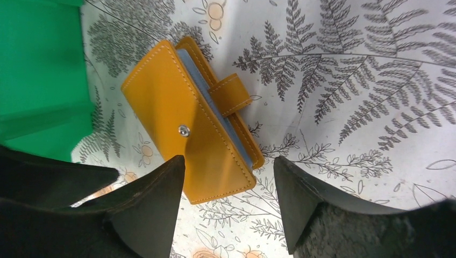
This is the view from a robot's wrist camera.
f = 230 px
### Tell me: left or right, which way does the green plastic bin at pixel (46, 107) have to move in this photo to be in line with the gripper?
right

### Along the horizontal axis of the image, is the small orange-tan leather-like card holder at pixel (185, 104) left or right of the green plastic bin at pixel (46, 107)?
right

